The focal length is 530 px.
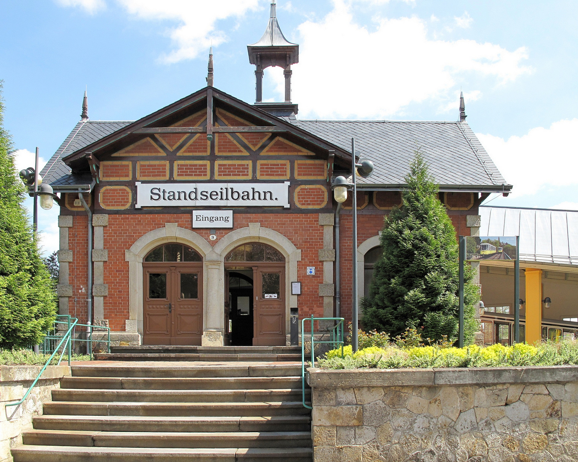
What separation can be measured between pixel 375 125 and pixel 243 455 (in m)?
11.3

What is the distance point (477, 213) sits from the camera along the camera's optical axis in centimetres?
1283

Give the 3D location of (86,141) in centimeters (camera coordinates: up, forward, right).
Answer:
(240, 1427, -546)

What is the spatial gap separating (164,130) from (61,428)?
6.61 metres

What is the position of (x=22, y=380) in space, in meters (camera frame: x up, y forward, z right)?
(-2.11, 7.46, -3.77)

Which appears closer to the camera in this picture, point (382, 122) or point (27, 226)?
point (27, 226)

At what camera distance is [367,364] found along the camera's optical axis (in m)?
7.17

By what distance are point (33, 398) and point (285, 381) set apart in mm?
3802

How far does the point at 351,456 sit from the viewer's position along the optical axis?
680 centimetres

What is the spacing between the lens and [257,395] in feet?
27.0

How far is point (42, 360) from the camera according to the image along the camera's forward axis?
8344mm

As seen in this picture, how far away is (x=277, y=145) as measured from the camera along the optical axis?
493 inches

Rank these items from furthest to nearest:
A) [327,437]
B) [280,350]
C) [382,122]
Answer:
1. [382,122]
2. [280,350]
3. [327,437]

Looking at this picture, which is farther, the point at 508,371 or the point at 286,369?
the point at 286,369

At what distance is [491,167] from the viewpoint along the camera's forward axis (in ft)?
43.7

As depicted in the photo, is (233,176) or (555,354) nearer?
(555,354)

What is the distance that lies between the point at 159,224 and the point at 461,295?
694 centimetres

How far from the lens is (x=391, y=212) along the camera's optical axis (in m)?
11.7

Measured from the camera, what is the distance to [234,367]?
28.9ft

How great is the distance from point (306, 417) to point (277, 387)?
94 cm

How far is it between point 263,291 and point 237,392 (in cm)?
449

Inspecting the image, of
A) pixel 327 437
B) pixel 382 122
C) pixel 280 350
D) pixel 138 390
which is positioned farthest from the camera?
pixel 382 122

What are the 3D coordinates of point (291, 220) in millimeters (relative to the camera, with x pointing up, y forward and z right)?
(245, 12391, 70)
